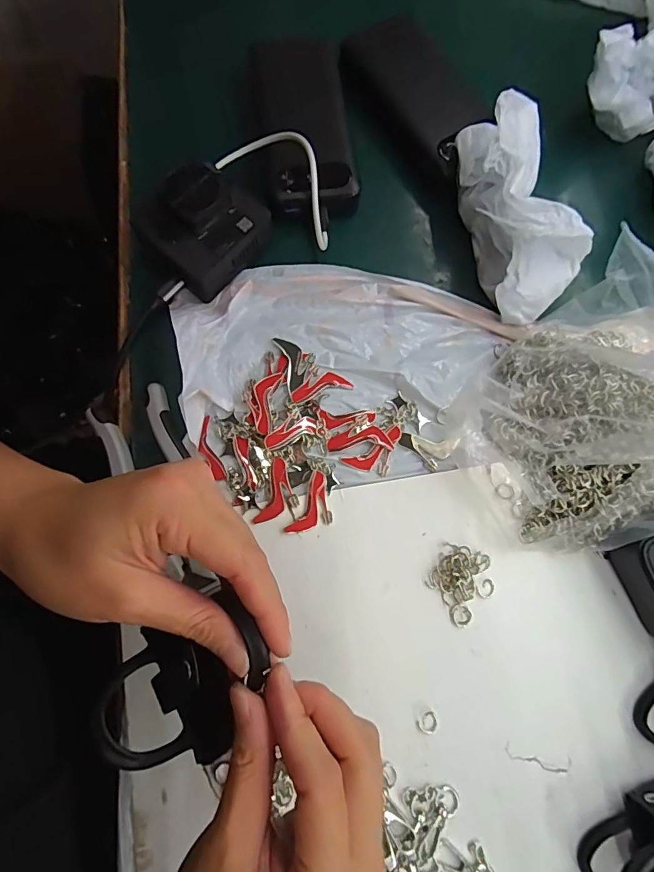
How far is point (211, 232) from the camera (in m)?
0.31
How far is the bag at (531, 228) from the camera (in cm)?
31.9
